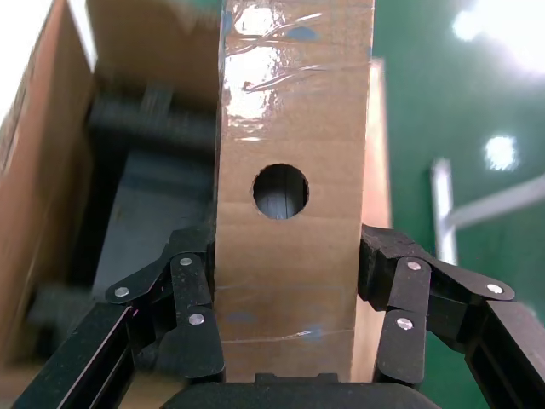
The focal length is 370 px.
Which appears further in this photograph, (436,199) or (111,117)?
(436,199)

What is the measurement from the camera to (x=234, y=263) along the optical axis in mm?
127

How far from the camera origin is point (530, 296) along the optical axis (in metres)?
1.441

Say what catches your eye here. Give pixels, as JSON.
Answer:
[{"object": "box", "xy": [289, 213]}]

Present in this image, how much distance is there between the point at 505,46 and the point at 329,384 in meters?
2.094

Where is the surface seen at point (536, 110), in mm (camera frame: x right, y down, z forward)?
(1153, -413, 1679)

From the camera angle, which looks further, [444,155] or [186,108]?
[444,155]

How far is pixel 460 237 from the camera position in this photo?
1436mm

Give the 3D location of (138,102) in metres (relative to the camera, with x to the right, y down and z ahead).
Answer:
(-0.195, -0.148, 0.530)

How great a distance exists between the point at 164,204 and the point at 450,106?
1.406 metres

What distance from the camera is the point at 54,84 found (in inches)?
15.83

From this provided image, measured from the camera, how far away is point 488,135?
1597 mm

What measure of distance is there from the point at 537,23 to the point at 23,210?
2.237 meters

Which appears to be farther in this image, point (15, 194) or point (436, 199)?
point (436, 199)

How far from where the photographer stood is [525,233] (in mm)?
1508

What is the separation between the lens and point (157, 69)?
499 mm

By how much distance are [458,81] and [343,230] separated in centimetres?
176.2

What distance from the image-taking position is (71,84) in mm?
445
